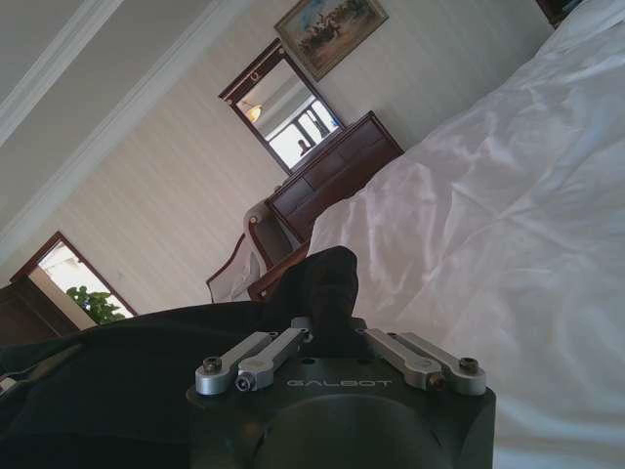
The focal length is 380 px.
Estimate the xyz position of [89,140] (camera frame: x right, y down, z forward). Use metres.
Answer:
(-2.134, -0.955, 3.703)

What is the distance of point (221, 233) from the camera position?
390.2 centimetres

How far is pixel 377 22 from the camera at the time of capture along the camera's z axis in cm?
325.3

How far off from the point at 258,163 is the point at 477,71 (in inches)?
82.62

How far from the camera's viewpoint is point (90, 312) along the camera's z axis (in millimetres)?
4562

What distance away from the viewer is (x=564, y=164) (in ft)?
1.679

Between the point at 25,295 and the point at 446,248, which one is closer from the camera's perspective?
the point at 446,248

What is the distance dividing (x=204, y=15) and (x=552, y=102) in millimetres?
3372

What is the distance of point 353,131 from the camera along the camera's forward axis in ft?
10.014

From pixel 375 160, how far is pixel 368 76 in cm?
85.4

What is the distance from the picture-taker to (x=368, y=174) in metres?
3.113

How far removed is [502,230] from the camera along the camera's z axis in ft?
1.501

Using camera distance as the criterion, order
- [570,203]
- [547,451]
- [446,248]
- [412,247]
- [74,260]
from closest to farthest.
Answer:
[547,451] → [570,203] → [446,248] → [412,247] → [74,260]

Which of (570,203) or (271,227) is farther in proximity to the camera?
(271,227)

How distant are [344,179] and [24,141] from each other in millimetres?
2596

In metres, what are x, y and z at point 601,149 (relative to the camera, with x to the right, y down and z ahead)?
(0.369, -0.112, 0.479)

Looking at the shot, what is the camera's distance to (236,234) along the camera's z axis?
388.8 centimetres

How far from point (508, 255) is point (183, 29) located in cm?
368.2

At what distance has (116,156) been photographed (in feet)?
12.492

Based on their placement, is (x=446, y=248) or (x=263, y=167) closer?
(x=446, y=248)

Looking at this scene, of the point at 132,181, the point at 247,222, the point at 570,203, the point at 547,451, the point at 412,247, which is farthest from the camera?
the point at 132,181

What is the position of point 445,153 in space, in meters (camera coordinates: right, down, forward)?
(0.381, -0.234, 1.060)

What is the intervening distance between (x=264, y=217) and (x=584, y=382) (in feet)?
9.918
